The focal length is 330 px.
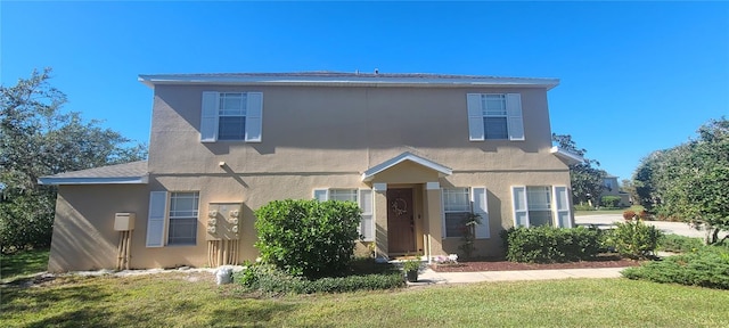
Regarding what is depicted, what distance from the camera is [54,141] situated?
15602 millimetres

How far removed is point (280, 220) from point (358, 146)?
13.4ft

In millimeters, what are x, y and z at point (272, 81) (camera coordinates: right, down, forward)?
(-2867, -2582, 10398)

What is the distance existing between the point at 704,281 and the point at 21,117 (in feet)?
73.4

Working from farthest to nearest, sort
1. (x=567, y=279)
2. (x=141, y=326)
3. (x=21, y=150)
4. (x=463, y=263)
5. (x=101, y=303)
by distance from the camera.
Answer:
(x=21, y=150) → (x=463, y=263) → (x=567, y=279) → (x=101, y=303) → (x=141, y=326)

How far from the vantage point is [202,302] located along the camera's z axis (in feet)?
19.7

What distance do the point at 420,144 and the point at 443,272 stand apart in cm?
417

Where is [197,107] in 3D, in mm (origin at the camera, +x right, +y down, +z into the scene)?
(-5142, -1738, 10250)

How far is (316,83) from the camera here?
34.6ft

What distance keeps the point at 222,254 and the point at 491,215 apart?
812 centimetres

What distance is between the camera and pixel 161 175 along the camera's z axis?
9812 millimetres

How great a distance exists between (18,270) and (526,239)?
14.3m

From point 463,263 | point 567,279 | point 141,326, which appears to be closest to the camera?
point 141,326

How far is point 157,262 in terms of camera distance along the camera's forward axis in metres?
9.38

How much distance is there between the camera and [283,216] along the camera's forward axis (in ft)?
23.8

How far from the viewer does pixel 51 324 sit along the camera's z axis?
5180mm

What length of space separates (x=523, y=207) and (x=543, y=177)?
4.24 feet

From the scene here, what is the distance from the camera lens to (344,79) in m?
10.6

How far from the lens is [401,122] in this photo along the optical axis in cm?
1075

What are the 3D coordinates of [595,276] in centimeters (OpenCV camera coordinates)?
(528, 257, 762)

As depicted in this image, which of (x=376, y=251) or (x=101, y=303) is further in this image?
(x=376, y=251)

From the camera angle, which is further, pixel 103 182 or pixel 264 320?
pixel 103 182

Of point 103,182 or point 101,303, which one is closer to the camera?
point 101,303
